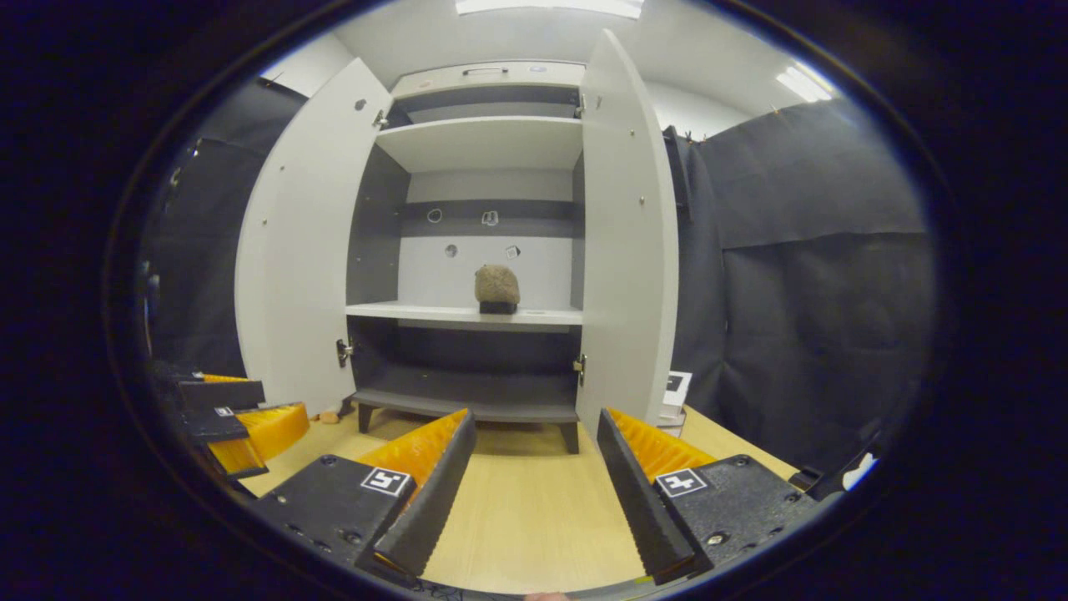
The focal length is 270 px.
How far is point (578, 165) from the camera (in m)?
0.565
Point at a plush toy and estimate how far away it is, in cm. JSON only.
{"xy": [495, 278], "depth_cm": 40.8}
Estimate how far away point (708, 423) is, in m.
0.535
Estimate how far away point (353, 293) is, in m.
0.467
